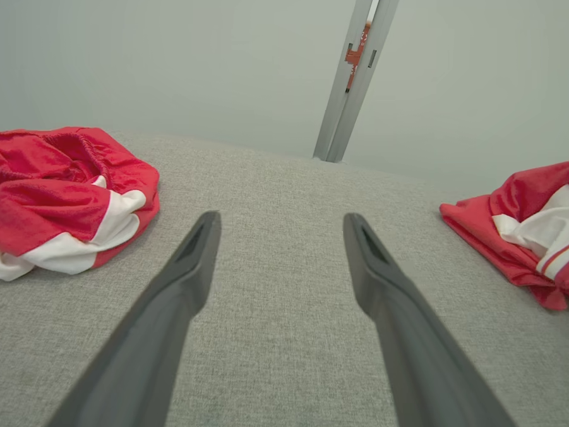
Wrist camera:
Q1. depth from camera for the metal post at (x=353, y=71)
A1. approximately 66.2 cm

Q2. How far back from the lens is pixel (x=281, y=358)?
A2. approximately 19.1 cm

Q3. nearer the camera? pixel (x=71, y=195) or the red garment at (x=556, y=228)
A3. pixel (x=71, y=195)

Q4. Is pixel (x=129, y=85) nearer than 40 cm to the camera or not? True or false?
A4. false

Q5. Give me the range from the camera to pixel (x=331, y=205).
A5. approximately 33.8 cm

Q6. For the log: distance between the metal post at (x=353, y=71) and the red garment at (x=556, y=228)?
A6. approximately 50.4 cm

